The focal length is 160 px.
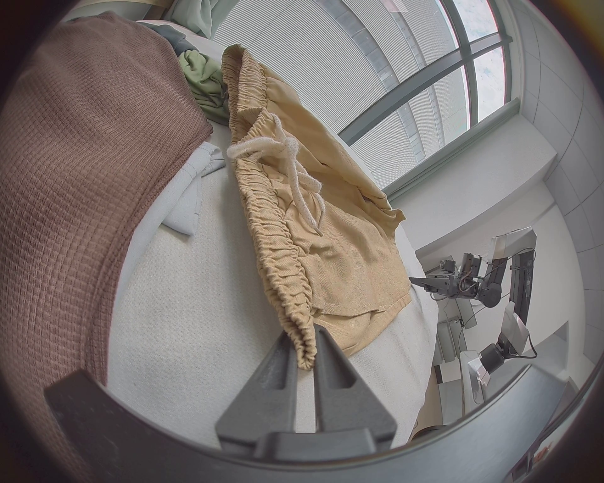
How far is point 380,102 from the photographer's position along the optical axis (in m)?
1.014

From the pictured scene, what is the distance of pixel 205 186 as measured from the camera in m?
0.099

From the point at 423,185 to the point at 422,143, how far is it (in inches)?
22.24

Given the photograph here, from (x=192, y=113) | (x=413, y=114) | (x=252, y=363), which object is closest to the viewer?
(x=252, y=363)

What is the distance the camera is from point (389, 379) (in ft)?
0.460

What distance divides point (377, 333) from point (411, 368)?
0.500ft

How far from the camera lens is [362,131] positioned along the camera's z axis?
3.912 ft

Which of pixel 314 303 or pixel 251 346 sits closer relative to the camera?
pixel 251 346

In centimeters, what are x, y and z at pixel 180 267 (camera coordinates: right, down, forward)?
(-5.9, 1.2, 6.7)

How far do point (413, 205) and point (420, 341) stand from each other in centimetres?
208.1

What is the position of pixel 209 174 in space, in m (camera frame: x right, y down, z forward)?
(-0.068, -0.050, 0.105)

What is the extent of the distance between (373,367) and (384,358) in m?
0.030

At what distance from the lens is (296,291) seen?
0.083 metres

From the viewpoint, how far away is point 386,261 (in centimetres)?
26.2

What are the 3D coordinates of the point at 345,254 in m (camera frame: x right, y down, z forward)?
(0.045, 0.012, 0.164)

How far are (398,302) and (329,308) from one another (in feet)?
0.555

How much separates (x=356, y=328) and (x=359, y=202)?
248mm

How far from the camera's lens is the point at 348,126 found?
1.208 metres

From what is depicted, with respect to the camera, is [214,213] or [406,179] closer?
[214,213]

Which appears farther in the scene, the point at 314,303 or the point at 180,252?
the point at 314,303

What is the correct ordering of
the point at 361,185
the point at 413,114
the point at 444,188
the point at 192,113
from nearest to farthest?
1. the point at 192,113
2. the point at 361,185
3. the point at 413,114
4. the point at 444,188

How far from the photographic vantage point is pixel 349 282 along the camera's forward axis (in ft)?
0.482

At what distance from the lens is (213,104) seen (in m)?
0.129
